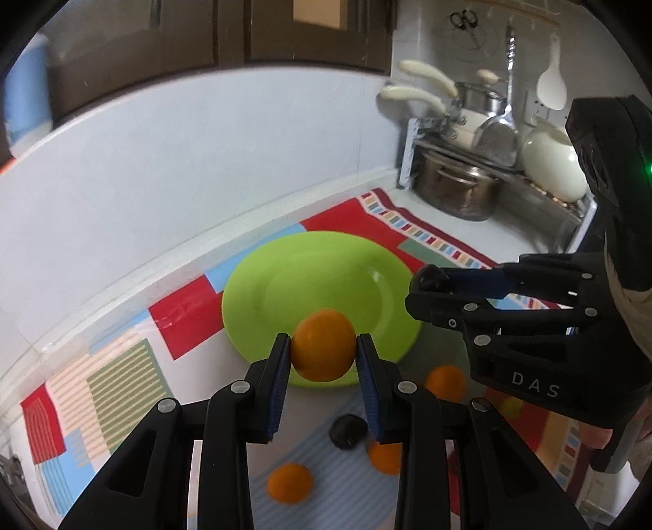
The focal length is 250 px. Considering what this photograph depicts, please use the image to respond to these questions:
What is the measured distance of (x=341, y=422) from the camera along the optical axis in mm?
169

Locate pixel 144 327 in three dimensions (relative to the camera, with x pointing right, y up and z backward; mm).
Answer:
(-209, -60, -234)

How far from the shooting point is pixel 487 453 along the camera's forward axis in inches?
1.56

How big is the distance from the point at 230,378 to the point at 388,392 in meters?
0.191

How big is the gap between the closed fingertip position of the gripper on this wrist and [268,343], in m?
0.117

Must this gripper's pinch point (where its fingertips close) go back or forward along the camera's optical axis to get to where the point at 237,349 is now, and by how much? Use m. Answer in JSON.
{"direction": "forward", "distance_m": 0.086}

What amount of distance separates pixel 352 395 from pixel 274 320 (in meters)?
0.111

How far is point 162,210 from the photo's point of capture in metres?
0.227

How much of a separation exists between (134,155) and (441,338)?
373mm

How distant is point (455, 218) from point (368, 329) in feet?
1.110

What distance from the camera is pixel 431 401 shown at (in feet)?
0.205

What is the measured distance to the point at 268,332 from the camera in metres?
0.244

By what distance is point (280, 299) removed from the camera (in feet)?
0.919

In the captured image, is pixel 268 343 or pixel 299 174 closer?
pixel 268 343

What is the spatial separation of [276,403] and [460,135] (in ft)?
1.656

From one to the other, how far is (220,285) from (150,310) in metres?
0.095

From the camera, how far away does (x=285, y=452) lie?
0.166 meters

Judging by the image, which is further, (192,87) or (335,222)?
(335,222)

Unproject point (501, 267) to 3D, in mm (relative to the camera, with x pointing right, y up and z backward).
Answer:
(107, 5, -123)

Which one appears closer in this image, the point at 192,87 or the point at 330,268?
the point at 192,87

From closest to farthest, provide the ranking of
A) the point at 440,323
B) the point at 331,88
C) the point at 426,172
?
the point at 440,323 → the point at 331,88 → the point at 426,172

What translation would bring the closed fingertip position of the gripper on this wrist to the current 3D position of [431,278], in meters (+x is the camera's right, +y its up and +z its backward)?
(0.066, 0.034, -0.012)

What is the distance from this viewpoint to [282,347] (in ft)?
0.321

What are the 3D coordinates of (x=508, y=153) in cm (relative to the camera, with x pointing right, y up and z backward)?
(34.3, 22.6, -32.5)

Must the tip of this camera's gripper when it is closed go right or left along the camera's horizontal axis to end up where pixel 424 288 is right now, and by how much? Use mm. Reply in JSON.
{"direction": "right", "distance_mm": 62}

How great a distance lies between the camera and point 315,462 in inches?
6.35

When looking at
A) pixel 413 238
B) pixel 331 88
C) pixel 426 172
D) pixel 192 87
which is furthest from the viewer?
pixel 426 172
